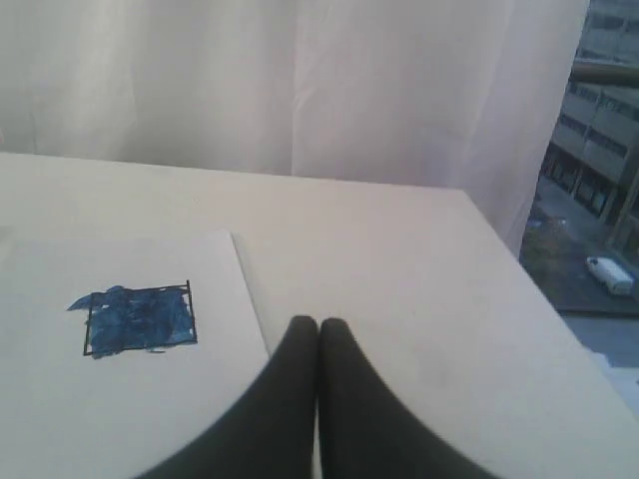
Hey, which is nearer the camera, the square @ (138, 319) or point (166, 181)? The square @ (138, 319), by the look of it.
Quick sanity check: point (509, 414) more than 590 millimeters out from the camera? nope
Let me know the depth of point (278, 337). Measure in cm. Estimated at 9 centimeters.
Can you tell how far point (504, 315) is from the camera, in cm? The depth is 48 centimeters.
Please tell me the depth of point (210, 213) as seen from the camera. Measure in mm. Around 625 millimeters.
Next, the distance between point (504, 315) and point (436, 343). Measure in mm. About 91 millimeters.
